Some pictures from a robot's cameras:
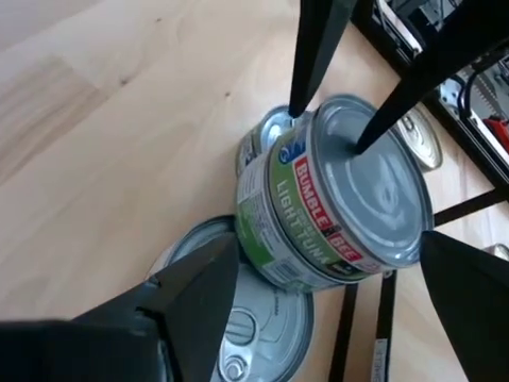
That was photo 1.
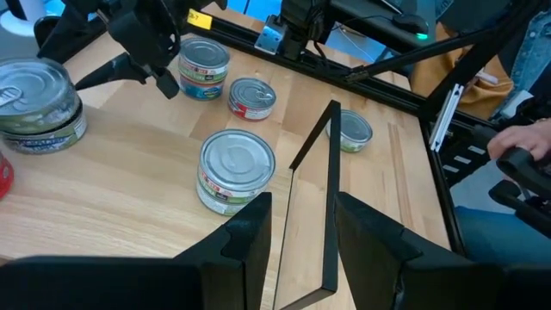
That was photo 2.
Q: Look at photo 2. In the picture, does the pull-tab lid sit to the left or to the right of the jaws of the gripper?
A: left
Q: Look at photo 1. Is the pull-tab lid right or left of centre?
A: right
